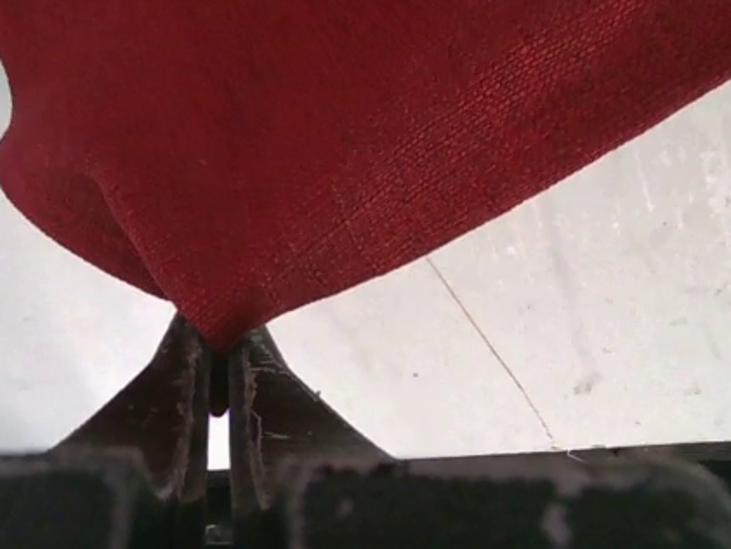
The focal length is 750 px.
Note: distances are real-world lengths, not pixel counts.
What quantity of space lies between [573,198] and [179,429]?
0.16m

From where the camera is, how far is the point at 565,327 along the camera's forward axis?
231 millimetres

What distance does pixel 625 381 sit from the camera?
0.775ft

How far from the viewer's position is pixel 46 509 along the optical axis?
0.103 feet

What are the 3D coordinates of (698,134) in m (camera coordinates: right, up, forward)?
(0.082, 0.035, 0.201)

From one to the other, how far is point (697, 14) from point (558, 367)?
0.11 metres

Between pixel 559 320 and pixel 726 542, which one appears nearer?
pixel 726 542

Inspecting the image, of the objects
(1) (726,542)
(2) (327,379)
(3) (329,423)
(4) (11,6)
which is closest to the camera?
(1) (726,542)

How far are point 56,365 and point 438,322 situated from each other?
146mm

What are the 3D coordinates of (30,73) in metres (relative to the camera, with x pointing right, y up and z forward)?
(-0.094, 0.056, 0.194)

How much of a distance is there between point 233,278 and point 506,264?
0.384ft

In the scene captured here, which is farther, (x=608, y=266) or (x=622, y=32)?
(x=608, y=266)

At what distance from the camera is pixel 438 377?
0.809 feet

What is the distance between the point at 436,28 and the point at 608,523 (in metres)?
0.15

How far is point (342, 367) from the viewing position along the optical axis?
0.25 metres

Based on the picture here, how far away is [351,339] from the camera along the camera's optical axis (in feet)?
0.81

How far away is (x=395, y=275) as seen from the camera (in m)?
0.23

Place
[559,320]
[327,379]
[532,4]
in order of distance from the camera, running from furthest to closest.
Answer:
[327,379]
[559,320]
[532,4]

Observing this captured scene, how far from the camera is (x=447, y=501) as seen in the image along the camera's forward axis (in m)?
0.04

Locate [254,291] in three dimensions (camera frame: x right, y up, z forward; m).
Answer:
(-0.019, -0.003, 0.126)

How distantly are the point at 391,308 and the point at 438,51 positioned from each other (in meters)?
0.10

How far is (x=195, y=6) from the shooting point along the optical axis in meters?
0.18

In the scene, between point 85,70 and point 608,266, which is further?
point 608,266
